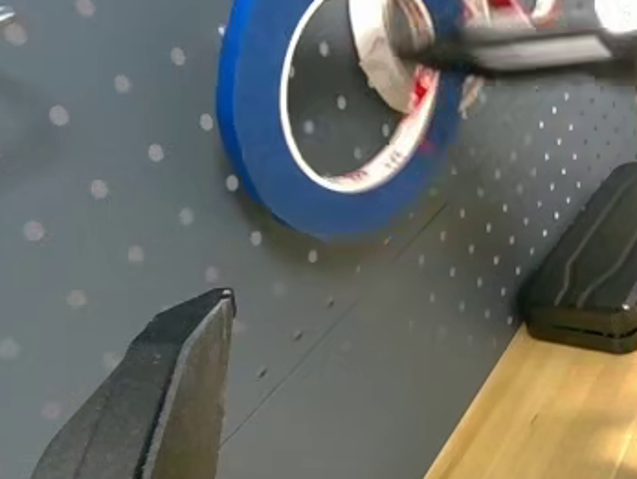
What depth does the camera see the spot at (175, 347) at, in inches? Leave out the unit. 4.1
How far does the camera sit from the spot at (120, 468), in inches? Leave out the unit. 3.2
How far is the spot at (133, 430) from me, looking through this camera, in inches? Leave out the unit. 3.5
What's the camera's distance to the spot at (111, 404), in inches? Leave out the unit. 3.7
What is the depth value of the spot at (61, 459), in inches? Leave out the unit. 3.3
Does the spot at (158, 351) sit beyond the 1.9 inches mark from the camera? Yes
